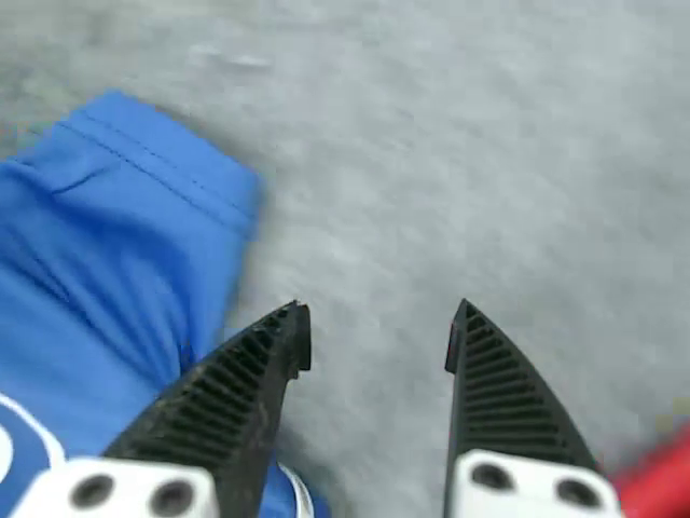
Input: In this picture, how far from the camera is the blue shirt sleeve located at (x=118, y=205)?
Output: About 16.7 cm.
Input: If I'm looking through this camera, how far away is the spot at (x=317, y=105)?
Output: About 16.3 cm.
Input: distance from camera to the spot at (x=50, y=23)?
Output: About 15.3 cm.
